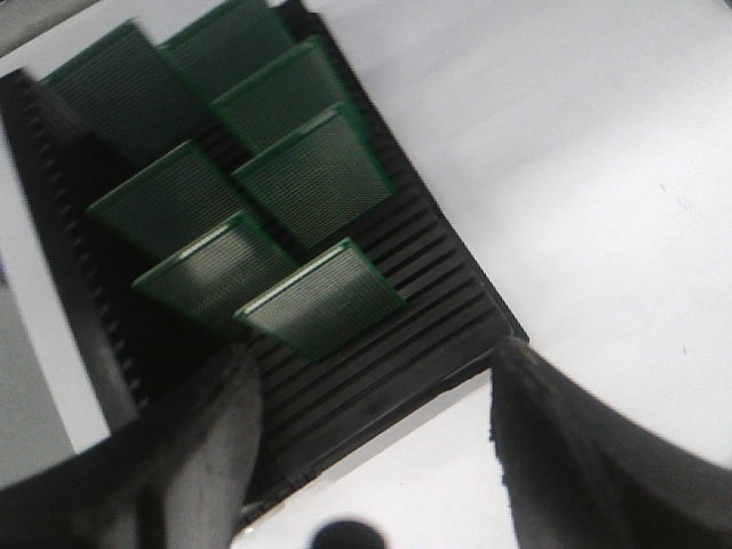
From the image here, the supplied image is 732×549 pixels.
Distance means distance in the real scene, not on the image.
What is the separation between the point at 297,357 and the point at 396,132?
0.154 metres

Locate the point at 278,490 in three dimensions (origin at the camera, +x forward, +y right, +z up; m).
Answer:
(0.277, -0.043, -0.116)

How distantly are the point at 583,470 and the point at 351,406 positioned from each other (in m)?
0.225

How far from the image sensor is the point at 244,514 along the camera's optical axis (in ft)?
0.874

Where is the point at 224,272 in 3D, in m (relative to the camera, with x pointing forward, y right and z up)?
(0.260, -0.066, -0.010)

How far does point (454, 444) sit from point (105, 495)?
0.263 m

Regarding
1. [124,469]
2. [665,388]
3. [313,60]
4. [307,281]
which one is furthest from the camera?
[665,388]

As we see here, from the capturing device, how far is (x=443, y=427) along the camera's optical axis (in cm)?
30.4

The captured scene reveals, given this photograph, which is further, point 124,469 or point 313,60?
point 313,60

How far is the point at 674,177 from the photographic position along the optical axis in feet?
1.055

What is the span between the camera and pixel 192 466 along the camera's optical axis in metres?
0.079

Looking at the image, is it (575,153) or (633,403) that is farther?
(575,153)

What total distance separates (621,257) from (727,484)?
27.2 centimetres

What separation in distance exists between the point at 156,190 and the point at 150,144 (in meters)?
0.063

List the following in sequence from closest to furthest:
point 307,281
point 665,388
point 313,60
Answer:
1. point 307,281
2. point 313,60
3. point 665,388

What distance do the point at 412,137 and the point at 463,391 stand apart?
156 millimetres

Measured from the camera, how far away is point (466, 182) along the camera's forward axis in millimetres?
340

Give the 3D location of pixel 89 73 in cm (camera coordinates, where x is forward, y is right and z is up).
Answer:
(27.7, -13.5, 8.6)

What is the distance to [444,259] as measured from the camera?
0.986 ft

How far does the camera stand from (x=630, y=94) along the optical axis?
33.8cm

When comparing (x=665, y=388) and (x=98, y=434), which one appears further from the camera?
(x=98, y=434)

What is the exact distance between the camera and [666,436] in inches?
11.33

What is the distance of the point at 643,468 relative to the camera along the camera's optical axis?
67mm
